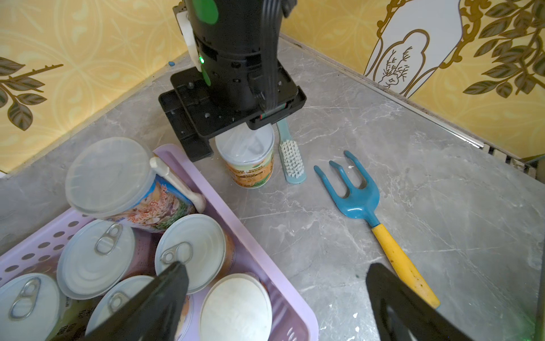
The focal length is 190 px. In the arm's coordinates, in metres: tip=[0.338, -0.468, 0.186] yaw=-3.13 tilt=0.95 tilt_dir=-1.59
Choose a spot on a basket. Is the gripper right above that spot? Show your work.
Basket: at (301, 323)
Where the gripper would land: (270, 272)
Gap right in the image ≈ 0.030 m
Gap up in the image ≈ -0.040 m
Image right, in the arm's axes = (cos(yaw), sin(yaw)) = (cos(-3.13), sin(-3.13)) = (-1.000, -0.012)
Image up, in the arm's axes = (-sin(yaw), cos(yaw)) = (0.012, -1.000)
Move = gap right × image right + gap up × image up = 0.030 × (-1.000, -0.012) + (-0.040) × (0.012, -1.000) = (-0.030, 0.040) m
Goal = tip + move = (0.338, -0.468) + (-0.030, 0.040) = (0.308, -0.428) m
Length of the move = √((-0.030)² + 0.040²) = 0.050 m
Lined up (within 0.02 m)? 0.050 ≥ 0.02, so no
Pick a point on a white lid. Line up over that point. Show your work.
White lid: at (89, 271)
Where the gripper would land: (270, 272)
Gap right in the image ≈ -0.188 m
Gap up in the image ≈ 0.002 m
Image right, in the arm's axes = (cos(yaw), sin(yaw)) = (cos(-3.13), sin(-3.13)) = (-1.000, -0.012)
Image up, in the arm's axes = (-sin(yaw), cos(yaw)) = (0.012, -1.000)
Move = gap right × image right + gap up × image up = -0.188 × (-1.000, -0.012) + 0.002 × (0.012, -1.000) = (0.188, 0.000) m
Goal = tip + move = (0.338, -0.468) + (0.188, 0.000) = (0.526, -0.468) m
Length of the move = √(0.188² + 0.000²) = 0.188 m
Lined up before moving (within 0.02 m)? 0.188 ≥ 0.02, so no
